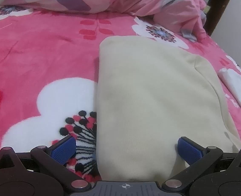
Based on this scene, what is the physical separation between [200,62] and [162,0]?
418 millimetres

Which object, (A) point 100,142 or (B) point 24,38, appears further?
(B) point 24,38

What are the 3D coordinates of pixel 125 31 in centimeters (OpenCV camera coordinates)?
(1.3, -20.4, 46.2)

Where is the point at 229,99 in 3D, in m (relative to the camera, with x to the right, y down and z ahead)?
(0.283, 0.003, 0.343)

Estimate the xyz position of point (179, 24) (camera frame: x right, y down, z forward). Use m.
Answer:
(0.255, -0.322, 0.605)

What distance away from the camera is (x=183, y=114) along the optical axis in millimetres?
179

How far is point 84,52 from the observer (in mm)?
298

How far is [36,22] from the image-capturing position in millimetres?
352

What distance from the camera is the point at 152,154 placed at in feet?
0.41

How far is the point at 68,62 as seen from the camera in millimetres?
258

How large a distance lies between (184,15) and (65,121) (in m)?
0.64

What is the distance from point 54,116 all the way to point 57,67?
10.1 cm

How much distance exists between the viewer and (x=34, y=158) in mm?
79

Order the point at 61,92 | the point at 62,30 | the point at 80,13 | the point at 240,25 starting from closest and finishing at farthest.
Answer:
the point at 61,92 < the point at 62,30 < the point at 80,13 < the point at 240,25

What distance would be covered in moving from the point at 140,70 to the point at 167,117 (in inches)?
2.77

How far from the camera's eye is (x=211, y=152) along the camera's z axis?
0.08m

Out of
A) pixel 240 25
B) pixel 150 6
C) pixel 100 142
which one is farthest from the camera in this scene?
pixel 240 25

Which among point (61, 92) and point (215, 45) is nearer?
point (61, 92)

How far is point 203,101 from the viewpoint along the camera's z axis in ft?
0.68

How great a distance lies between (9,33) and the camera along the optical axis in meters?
0.28

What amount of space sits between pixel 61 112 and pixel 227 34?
2.11 meters

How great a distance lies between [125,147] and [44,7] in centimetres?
52.0
